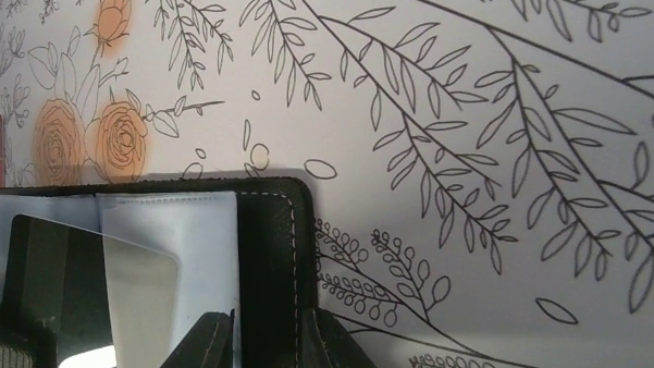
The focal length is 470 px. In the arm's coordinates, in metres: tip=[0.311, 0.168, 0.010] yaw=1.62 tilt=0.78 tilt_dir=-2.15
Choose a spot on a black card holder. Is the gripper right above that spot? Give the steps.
Black card holder: pixel (273, 198)
Going straight down, the gripper lands at: (280, 333)
Offset right in the picture ≈ -0.002 m
Offset up in the picture ≈ 0.027 m
Picture right, in the arm's axes = (cos(yaw), sin(yaw)) = (cos(1.62), sin(1.62)) = (-0.049, 0.999)
Picture up, in the arm's axes = (-sin(yaw), cos(yaw)) = (-0.999, -0.049)
Move = offset right × picture right + offset up × picture up = -0.002 × (-0.049, 0.999) + 0.027 × (-0.999, -0.049) = (-0.027, -0.003) m
New position = tip + move = (0.311, 0.168) + (-0.027, -0.003) = (0.284, 0.165) m
Distance to move = √((-0.027)² + (-0.003)²) = 0.027 m
Lined up (within 0.02 m)? 0.027 ≥ 0.02, so no
